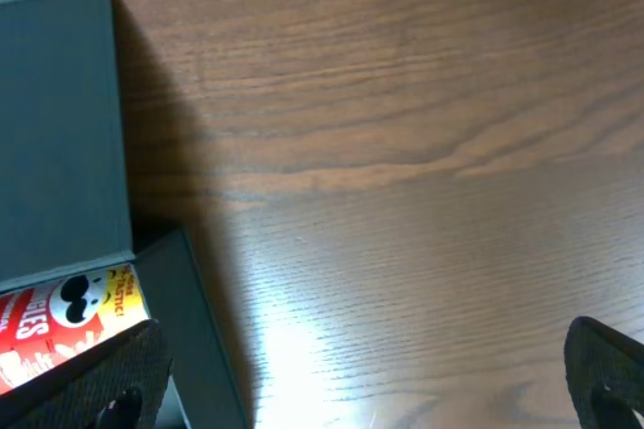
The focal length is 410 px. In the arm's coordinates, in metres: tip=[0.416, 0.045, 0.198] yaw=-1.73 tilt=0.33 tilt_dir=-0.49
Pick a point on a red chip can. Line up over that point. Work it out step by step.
Red chip can: at (44, 322)
Going straight down, the gripper lands at: (330, 213)
Gap right in the picture ≈ -0.163 m
Gap up in the picture ≈ -0.050 m
Picture right, in the arm's axes = (cos(yaw), sin(yaw)) = (cos(-1.73), sin(-1.73)) = (-0.159, -0.987)
Picture up, in the arm's axes = (-sin(yaw), cos(yaw)) = (0.987, -0.159)
Move = gap right * picture right + gap up * picture up = -0.163 * (-0.159, -0.987) + (-0.050) * (0.987, -0.159) = (-0.023, 0.169) m
Target = tip + move = (0.416, 0.045) + (-0.023, 0.169) = (0.393, 0.214) m
Distance to move = sqrt((-0.023)^2 + 0.169^2) = 0.171 m
Lined up before the move (within 0.02 m)? 0.171 >= 0.02, so no
